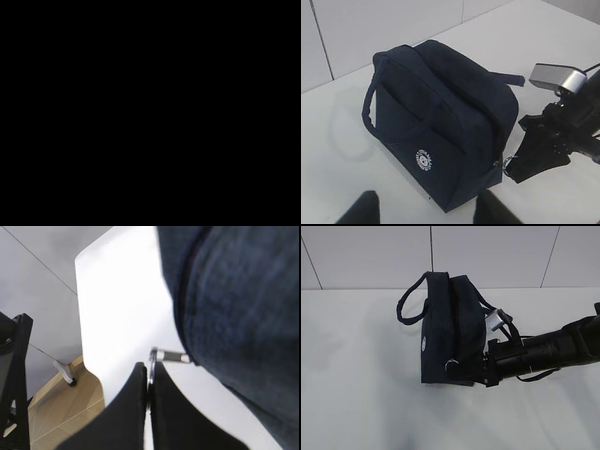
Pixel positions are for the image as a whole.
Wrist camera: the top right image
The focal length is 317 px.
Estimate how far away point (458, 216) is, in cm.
49.4
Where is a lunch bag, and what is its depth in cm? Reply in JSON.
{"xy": [440, 122], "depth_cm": 41.3}
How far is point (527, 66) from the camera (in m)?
0.75
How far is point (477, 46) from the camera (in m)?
0.82
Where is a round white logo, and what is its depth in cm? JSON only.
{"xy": [423, 159], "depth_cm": 47.5}
